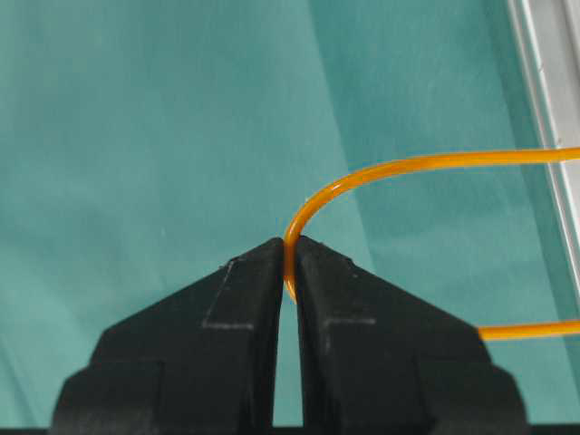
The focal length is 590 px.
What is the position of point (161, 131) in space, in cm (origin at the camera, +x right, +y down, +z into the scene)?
(-6.4, -4.9, 30.4)

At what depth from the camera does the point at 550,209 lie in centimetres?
27.4

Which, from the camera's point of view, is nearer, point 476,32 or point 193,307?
point 193,307

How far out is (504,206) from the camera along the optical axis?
0.911ft

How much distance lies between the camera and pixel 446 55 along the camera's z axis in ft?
0.89

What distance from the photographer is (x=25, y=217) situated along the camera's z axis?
12.97 inches

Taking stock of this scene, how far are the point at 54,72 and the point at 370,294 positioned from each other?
10.54 inches

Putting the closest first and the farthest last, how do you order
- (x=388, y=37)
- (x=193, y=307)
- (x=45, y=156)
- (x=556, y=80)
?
(x=193, y=307)
(x=556, y=80)
(x=388, y=37)
(x=45, y=156)

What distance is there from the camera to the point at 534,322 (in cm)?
28.4

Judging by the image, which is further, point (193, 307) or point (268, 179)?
point (268, 179)

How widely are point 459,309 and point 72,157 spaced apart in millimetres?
216

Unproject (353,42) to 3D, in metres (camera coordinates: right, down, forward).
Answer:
(0.032, -0.087, 0.278)

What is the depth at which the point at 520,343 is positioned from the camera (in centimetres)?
28.7

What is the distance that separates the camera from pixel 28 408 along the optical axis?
0.35m

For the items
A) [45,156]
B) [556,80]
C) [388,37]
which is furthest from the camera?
[45,156]

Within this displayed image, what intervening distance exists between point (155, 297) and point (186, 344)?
0.827ft

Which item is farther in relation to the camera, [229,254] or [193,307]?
[229,254]

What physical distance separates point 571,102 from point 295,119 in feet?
0.40

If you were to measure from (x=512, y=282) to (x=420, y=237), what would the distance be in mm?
49

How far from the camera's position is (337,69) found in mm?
282

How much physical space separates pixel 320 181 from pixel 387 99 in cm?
5.1

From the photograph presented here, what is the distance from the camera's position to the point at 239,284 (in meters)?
0.10

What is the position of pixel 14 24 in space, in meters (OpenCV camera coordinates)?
(-0.143, -0.106, 0.310)
